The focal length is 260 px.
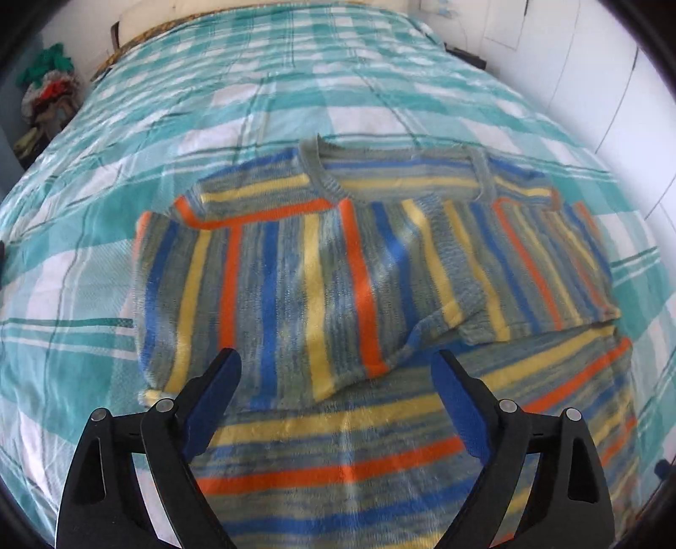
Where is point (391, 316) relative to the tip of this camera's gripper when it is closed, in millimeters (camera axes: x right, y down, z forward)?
(31, -15, 9)

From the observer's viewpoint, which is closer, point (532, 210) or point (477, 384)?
point (477, 384)

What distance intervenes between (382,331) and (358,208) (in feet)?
0.292

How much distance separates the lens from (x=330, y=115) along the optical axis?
0.829 ft

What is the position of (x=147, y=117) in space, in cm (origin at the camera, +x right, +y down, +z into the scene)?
(-34.8, -30.3, 31.9)

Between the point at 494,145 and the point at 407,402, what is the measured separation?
1.009 ft

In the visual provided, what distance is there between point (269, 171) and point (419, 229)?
5.02 inches

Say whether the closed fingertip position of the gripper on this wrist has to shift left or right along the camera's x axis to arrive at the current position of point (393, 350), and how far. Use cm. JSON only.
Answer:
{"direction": "right", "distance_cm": 3.1}

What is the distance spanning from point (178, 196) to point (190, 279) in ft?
0.303

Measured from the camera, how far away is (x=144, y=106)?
0.372 m

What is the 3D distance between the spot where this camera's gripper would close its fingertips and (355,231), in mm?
78

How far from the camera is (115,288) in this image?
14.6 centimetres

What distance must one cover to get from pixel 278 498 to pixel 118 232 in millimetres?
237

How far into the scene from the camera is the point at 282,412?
113 mm

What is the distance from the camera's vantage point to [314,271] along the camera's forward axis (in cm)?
15.4

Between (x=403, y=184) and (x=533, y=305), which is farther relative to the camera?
(x=403, y=184)

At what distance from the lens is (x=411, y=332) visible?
0.441ft

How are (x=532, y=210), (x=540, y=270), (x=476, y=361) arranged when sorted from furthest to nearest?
(x=532, y=210) → (x=540, y=270) → (x=476, y=361)

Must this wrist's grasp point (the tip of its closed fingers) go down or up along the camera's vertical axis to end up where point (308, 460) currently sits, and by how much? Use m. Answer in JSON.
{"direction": "down", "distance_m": 0.050}

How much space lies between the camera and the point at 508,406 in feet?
0.210

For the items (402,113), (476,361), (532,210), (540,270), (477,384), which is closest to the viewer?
(477,384)

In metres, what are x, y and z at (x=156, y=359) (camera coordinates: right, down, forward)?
(-0.102, 0.045, 0.119)

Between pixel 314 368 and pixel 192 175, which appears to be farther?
pixel 192 175

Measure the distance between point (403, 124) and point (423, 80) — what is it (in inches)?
11.64

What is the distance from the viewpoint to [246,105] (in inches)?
11.25

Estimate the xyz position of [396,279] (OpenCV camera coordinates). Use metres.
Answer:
(0.036, 0.000, 0.151)

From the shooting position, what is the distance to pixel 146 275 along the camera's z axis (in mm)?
135
